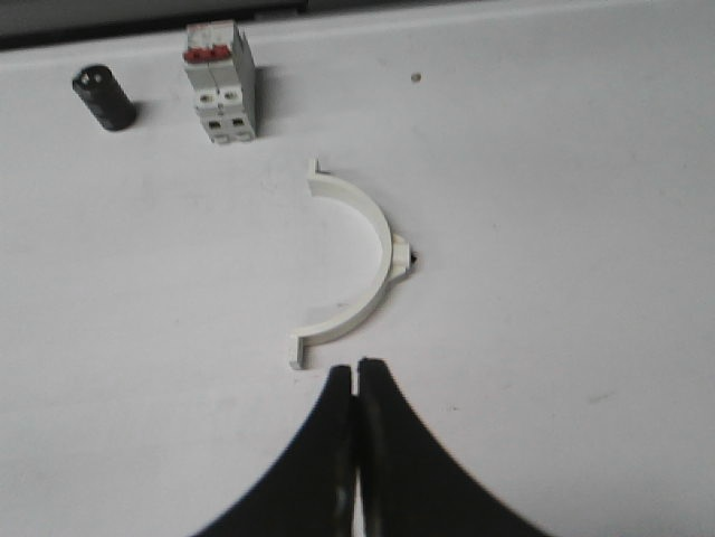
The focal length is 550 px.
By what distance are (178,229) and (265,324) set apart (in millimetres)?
101

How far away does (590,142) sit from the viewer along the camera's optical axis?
0.403 metres

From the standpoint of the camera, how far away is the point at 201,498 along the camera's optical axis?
312 millimetres

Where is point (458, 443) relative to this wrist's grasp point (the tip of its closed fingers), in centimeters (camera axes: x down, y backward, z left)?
(7.5, -19.8, -5.7)

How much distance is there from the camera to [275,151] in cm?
42.2

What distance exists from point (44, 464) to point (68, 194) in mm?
194

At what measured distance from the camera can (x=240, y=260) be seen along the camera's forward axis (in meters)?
0.381

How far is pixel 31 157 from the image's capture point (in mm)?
436

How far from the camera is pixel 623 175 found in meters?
0.389

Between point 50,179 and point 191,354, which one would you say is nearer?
point 191,354

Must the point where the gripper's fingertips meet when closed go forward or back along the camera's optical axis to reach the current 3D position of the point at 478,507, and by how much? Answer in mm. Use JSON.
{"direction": "back", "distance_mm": 51}

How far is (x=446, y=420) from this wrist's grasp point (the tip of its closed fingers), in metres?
0.220

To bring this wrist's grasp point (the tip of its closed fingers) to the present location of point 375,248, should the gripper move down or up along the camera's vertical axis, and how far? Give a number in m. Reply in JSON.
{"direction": "up", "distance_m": 0.036}

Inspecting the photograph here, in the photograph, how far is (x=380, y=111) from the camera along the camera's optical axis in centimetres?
43.2

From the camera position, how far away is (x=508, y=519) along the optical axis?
6.3 centimetres

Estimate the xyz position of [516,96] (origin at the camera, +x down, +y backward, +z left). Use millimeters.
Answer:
(-123, -428, -126)

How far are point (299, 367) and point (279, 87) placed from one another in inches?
9.33

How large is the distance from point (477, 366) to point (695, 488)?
0.127 metres

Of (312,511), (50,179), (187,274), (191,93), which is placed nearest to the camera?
(312,511)

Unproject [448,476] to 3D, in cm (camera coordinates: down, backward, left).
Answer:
(2.9, -7.3, -1.2)

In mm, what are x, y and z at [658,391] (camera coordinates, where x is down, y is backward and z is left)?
(78, -320, -176)

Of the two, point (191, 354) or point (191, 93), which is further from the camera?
point (191, 93)

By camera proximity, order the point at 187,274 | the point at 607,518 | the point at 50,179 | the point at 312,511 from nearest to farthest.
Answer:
the point at 312,511, the point at 607,518, the point at 187,274, the point at 50,179

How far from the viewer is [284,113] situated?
0.439 meters

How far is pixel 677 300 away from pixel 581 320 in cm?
6.1

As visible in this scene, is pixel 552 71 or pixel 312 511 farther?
pixel 552 71
